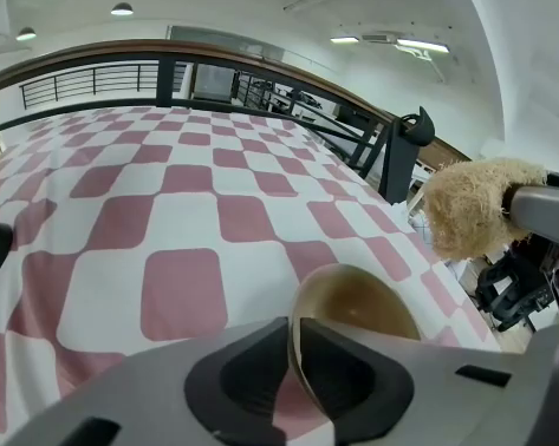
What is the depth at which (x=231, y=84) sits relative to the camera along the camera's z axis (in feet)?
17.551

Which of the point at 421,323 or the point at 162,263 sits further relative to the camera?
the point at 421,323

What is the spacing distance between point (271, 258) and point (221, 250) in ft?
0.172

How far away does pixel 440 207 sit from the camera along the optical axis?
0.304 feet

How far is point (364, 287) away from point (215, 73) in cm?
729.2

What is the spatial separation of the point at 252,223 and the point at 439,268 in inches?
14.21

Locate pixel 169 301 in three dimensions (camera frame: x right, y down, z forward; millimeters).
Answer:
(-90, 63, 126)

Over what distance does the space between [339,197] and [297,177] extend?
0.094 m

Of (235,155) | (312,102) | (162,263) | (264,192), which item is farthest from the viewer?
(312,102)

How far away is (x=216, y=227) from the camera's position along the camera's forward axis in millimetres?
199

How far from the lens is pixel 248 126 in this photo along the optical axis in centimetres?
54.0

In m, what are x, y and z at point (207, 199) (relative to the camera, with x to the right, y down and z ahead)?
(-0.095, -0.031, 0.227)

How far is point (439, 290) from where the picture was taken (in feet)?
0.732

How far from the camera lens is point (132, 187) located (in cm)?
20.4

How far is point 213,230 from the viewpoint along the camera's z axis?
193mm

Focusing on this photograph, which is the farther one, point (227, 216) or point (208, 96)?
point (208, 96)

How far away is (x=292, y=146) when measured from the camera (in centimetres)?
49.8

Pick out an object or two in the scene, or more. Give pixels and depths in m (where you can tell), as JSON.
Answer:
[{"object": "bowl", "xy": [357, 301], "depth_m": 0.138}, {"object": "scrubber", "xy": [480, 207]}]
